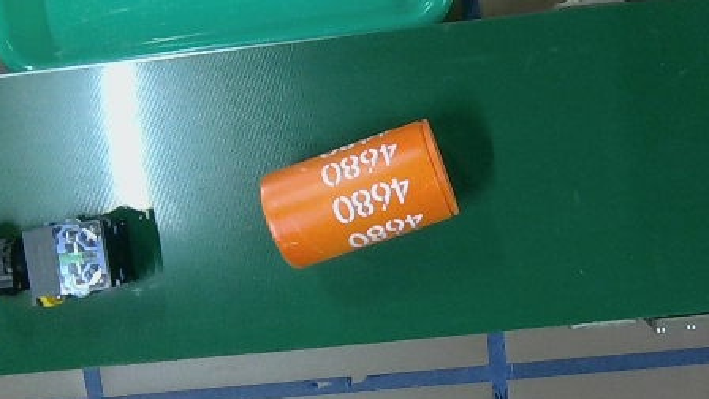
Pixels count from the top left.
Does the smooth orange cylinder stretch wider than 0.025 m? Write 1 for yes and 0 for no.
1
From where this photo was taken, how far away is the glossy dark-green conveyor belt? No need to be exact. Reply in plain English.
The camera is separated from the glossy dark-green conveyor belt by 0.35 m.
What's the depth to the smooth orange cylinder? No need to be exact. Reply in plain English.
The z-distance from the camera to the smooth orange cylinder is 0.32 m.
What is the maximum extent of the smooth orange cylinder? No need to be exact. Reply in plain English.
Judging from the image, the smooth orange cylinder is about 0.08 m long.
